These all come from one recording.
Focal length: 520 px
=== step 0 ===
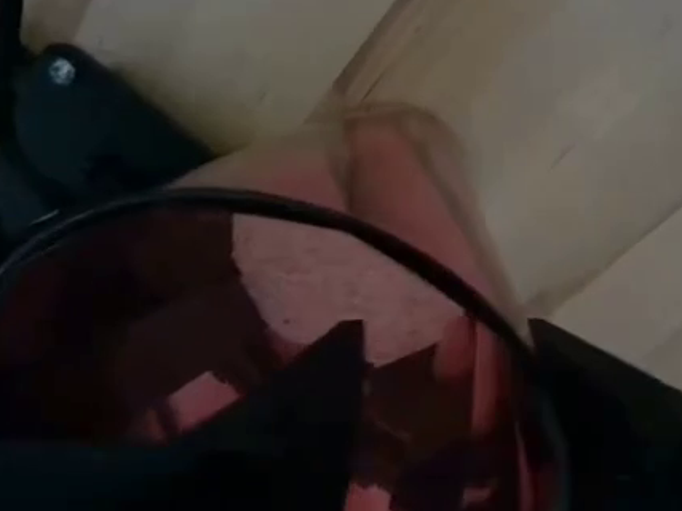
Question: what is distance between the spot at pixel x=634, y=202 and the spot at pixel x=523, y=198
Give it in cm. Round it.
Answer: 5 cm.

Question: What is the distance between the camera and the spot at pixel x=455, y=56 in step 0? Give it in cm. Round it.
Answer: 20 cm.

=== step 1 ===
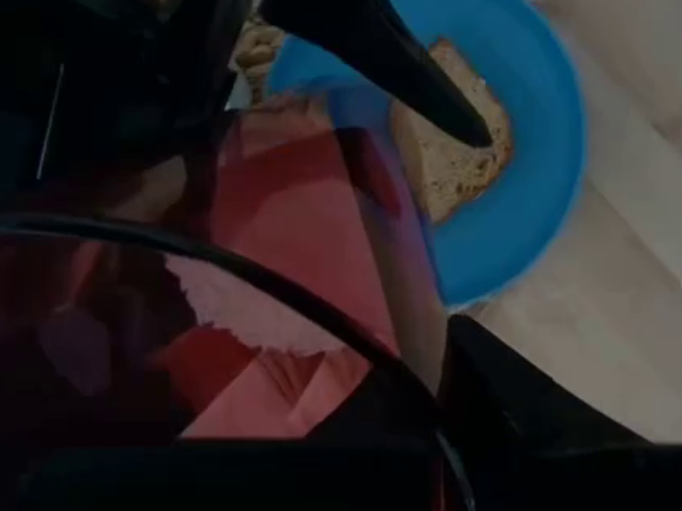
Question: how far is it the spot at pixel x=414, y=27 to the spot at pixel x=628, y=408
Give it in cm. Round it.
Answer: 28 cm.

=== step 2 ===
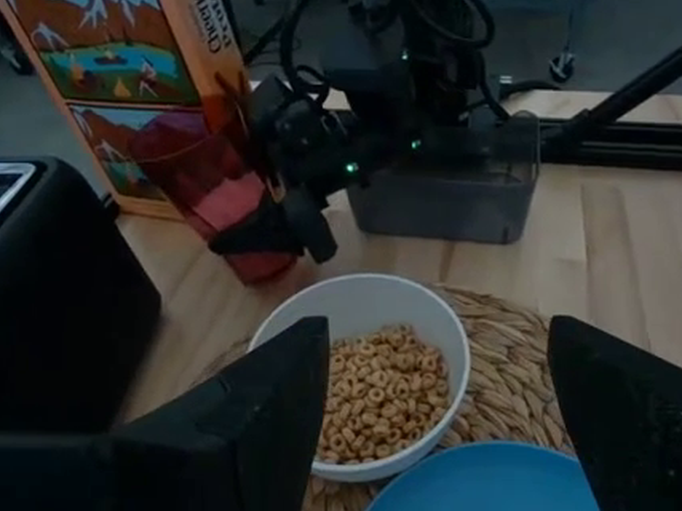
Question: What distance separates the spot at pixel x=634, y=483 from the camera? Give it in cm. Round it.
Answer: 7 cm.

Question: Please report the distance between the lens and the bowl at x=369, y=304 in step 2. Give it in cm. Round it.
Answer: 41 cm.

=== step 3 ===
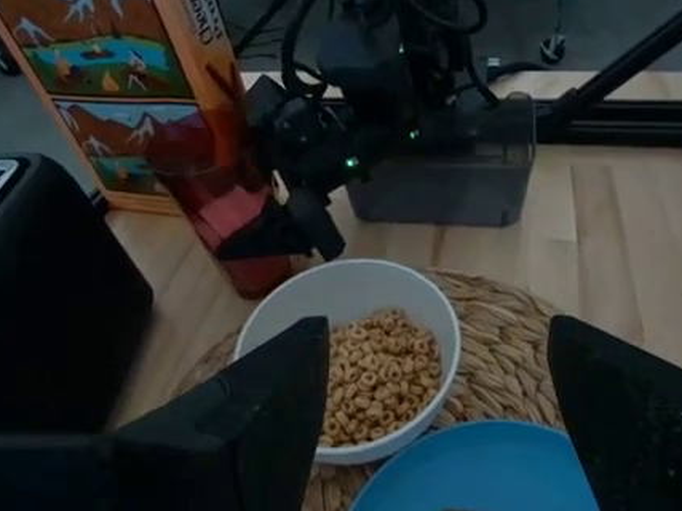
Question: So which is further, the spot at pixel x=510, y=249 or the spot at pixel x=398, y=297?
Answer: The spot at pixel x=510, y=249.

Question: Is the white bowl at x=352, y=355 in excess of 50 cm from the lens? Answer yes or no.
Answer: No.

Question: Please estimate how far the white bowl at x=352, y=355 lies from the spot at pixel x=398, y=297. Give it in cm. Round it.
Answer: 6 cm.

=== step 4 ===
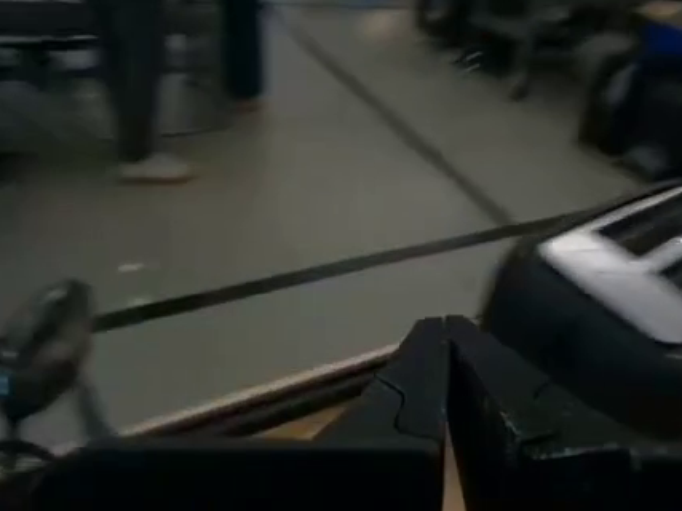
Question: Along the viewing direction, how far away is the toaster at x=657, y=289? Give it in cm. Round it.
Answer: 27 cm.

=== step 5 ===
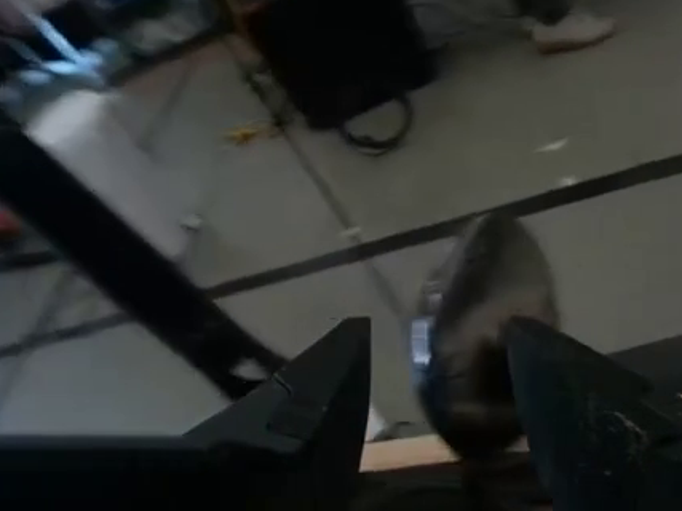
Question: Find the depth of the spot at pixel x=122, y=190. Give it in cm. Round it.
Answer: 198 cm.

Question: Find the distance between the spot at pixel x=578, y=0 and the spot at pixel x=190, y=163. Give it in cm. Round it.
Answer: 198 cm.

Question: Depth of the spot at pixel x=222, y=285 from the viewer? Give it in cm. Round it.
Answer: 195 cm.

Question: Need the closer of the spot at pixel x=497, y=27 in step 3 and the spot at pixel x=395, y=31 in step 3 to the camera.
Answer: The spot at pixel x=395, y=31 in step 3.

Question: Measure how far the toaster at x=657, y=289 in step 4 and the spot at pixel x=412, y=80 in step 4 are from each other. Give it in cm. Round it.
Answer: 344 cm.

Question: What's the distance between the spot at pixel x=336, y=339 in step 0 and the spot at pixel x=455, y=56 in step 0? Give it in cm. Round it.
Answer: 15 cm.

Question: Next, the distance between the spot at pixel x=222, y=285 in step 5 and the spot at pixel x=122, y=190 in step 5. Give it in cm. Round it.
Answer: 50 cm.

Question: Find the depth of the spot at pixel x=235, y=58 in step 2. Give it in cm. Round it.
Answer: 47 cm.

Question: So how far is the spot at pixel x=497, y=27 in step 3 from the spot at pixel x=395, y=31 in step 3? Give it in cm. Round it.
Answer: 269 cm.

